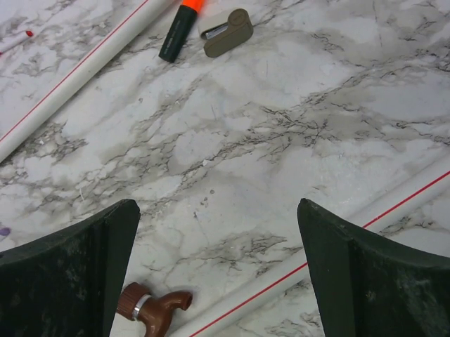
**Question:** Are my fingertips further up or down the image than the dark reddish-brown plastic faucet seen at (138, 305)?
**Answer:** up

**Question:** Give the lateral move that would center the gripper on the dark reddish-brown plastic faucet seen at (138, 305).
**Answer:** left: 0.095 m

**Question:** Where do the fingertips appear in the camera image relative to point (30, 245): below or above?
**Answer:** above

